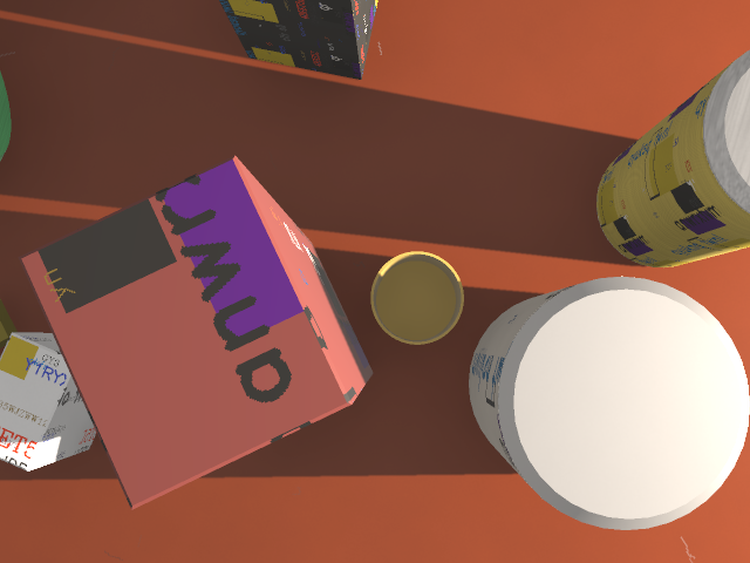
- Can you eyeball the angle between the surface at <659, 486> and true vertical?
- 90°
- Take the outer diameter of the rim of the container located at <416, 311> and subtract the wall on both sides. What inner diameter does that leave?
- 3.4 cm
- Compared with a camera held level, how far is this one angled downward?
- 86°
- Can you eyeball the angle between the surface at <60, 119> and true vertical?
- 90°
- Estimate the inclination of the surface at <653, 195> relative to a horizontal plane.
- 90°
